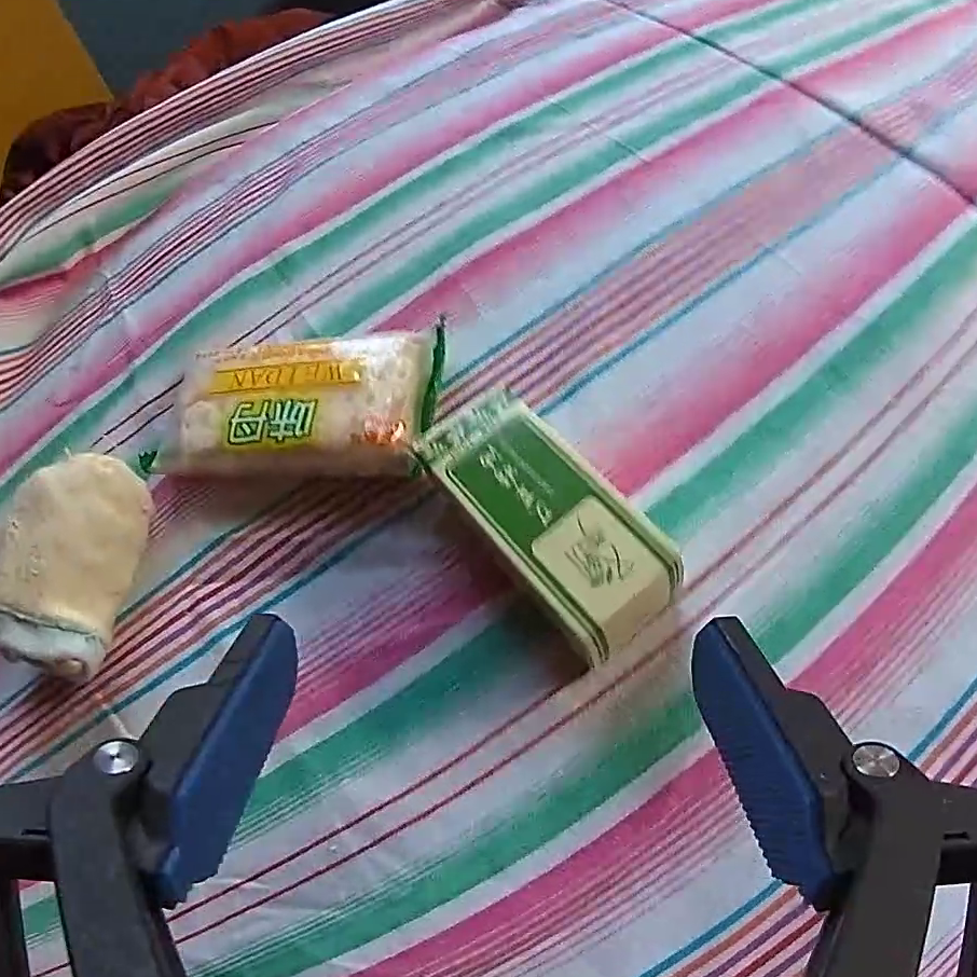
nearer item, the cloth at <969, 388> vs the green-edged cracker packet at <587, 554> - the green-edged cracker packet
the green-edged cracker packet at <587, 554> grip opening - 0.03 metres
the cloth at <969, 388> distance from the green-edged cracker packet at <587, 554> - 0.15 metres
